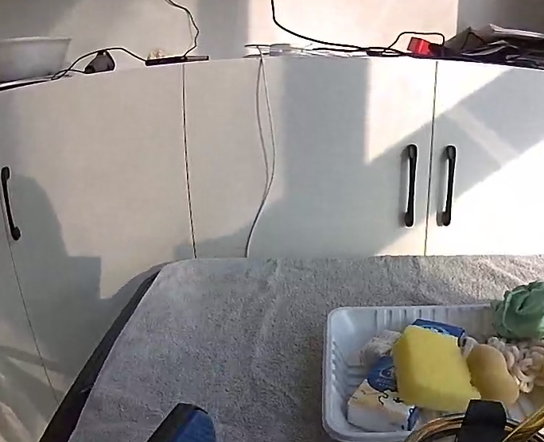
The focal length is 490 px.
[request] How far is pixel (5, 165) beyond pixel (293, 440) as seen from the camera?
[reply] about 0.442 m
[request] Depth-wise, pixel (511, 129) or pixel (71, 424): which comes first?
[reply] pixel (71, 424)
[request] Hey, which is nearer the camera, pixel (510, 249) or pixel (45, 330)?
[reply] pixel (510, 249)
[request] Guess how far pixel (18, 158) is from the lens.
[reply] about 0.797 m
[request] Taking depth into account, what's the distance between pixel (71, 424) and pixel (18, 158)?
[reply] about 0.564 m
